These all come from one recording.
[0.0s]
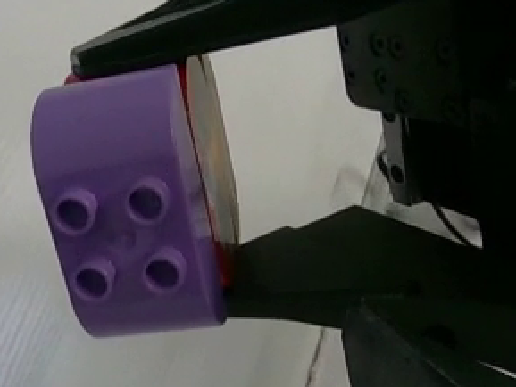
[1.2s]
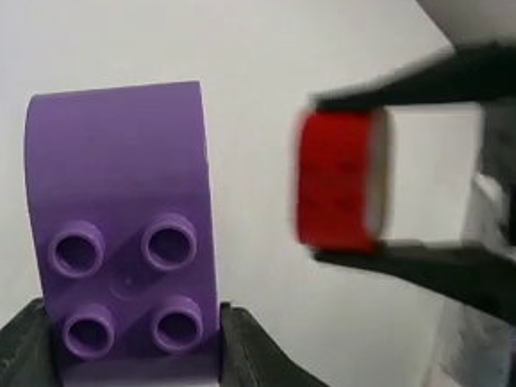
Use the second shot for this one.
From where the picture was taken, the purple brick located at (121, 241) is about 13.0cm away.
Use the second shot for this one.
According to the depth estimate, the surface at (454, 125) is 72.1cm from the camera.
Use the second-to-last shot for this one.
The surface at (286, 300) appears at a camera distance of 18.2cm.
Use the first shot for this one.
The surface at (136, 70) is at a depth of 17.0cm.
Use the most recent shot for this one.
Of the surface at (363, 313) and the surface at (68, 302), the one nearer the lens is the surface at (68, 302).
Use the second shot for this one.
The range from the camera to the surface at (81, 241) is 12.9cm.
